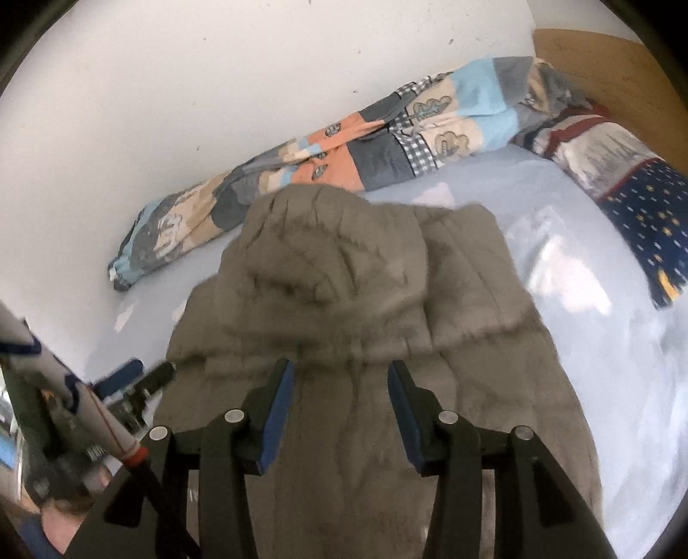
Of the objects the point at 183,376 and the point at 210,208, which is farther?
the point at 210,208

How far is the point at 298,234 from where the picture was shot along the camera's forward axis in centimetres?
29.5

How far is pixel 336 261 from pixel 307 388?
0.435 feet

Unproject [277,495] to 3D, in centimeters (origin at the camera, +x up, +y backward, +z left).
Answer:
(-18.0, -18.4, 5.6)

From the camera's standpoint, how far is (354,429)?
20.9 centimetres

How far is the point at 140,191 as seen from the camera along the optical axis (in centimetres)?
98.5

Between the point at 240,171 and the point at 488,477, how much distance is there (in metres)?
0.80

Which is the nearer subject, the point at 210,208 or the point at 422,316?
the point at 422,316

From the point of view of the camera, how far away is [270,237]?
12.02 inches

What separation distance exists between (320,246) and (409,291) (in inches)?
4.17

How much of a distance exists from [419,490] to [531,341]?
0.547 ft

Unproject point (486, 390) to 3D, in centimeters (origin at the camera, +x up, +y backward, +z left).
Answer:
(-7.9, -18.8, -12.4)

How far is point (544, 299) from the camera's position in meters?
0.25

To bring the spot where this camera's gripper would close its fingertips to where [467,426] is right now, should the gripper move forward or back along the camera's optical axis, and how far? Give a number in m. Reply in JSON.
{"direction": "back", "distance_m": 0.062}

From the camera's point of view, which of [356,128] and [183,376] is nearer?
[183,376]

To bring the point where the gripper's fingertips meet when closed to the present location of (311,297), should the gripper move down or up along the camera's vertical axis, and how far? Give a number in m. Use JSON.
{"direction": "up", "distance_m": 0.036}

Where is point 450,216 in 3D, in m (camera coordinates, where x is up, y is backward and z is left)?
(0.105, -0.315, -0.146)

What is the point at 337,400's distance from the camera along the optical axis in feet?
0.78

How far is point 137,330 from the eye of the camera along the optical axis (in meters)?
0.57

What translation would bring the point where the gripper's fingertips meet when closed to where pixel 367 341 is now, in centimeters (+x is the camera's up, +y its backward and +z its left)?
(-0.8, -13.3, -2.7)

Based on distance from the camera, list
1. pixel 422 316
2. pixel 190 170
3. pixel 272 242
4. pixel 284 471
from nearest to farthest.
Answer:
pixel 284 471 → pixel 422 316 → pixel 272 242 → pixel 190 170

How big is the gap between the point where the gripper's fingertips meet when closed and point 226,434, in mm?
75

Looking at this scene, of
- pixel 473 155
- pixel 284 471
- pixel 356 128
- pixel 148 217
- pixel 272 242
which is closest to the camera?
pixel 284 471

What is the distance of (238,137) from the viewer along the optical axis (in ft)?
3.06

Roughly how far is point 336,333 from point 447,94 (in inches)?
25.22

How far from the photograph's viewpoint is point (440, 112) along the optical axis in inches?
19.23

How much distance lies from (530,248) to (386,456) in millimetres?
327
